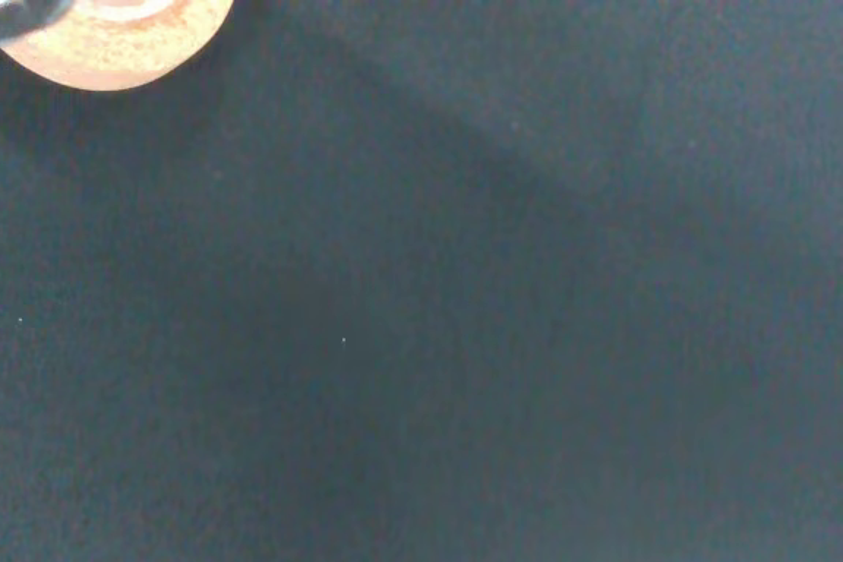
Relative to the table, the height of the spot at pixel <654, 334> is 0 inches.
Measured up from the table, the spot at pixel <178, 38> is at 1 inch.
